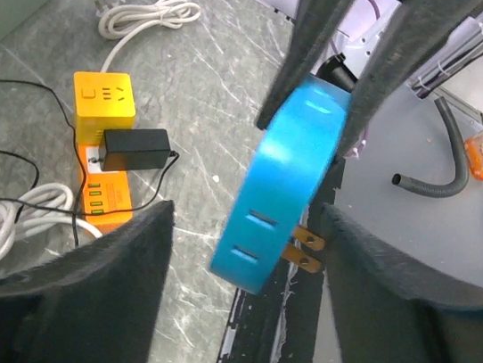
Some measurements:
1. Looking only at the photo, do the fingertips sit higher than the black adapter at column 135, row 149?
No.
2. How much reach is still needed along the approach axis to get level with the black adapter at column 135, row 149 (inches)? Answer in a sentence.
In the pointing direction, the distance still to close between the jaws and the black adapter at column 135, row 149 is 7.7 inches.
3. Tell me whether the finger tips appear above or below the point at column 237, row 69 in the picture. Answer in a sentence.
The finger tips appear below the point at column 237, row 69 in the picture.
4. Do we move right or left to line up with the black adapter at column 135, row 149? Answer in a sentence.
Measured against the claw, the black adapter at column 135, row 149 lies left.
